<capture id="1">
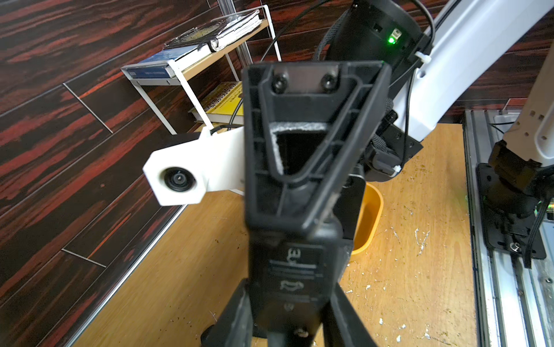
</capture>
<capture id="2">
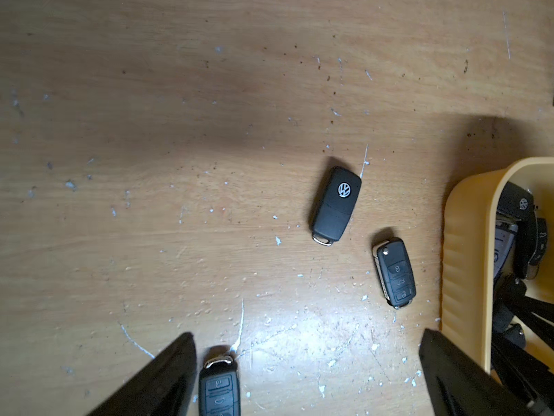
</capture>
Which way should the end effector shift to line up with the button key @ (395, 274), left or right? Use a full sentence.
Compared with the jaws, the button key @ (395, 274) is off to the right.
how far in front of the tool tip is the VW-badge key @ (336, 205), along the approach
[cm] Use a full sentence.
Only counting the approach direction, the VW-badge key @ (336, 205) is forward of the fingertip plane by 13.0cm.
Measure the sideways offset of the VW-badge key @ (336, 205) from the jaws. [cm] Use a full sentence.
In the left-right direction, the VW-badge key @ (336, 205) is displaced from the claw by 2.8cm right.
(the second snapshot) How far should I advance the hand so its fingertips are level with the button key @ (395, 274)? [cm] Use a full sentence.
The along-axis distance from the fingertips to the button key @ (395, 274) works out to 11.9cm.
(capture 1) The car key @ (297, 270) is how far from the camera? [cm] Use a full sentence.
The car key @ (297, 270) sits 7.0cm from the camera.
